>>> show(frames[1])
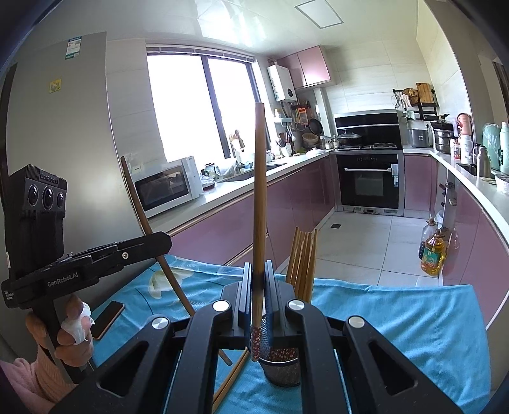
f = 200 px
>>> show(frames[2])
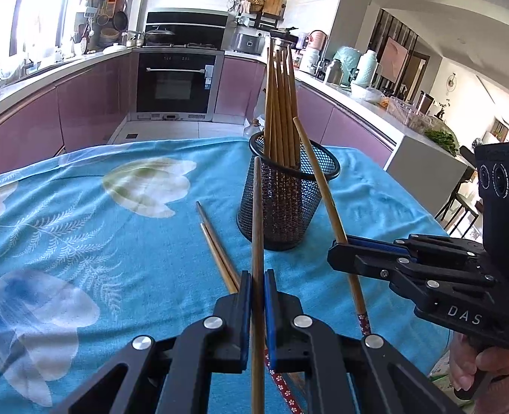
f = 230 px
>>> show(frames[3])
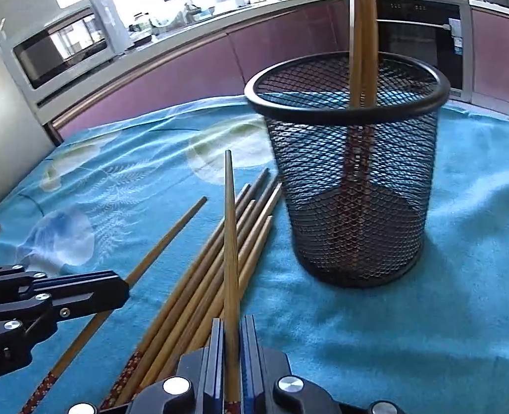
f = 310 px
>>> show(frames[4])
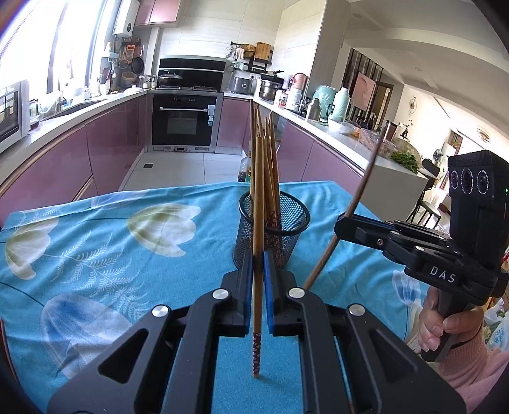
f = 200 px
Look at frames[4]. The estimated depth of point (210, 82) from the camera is 217.0 centimetres.
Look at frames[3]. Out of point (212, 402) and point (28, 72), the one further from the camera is point (28, 72).
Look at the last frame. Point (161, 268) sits 23.7 centimetres from the camera.
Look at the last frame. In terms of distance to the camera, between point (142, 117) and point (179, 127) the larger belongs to point (179, 127).
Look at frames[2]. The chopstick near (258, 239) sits 13.5 centimetres from the camera.
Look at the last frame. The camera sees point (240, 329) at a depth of 6.7 centimetres.
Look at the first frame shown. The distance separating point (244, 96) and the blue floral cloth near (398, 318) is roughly 248.3 centimetres.
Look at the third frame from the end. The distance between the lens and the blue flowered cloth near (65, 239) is 18.3 centimetres.
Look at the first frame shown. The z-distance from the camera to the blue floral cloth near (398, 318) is 24.4 centimetres.
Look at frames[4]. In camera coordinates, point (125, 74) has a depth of 165.6 centimetres.
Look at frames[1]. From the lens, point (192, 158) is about 108.8 centimetres away.
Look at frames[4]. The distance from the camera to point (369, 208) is 76.1 centimetres.
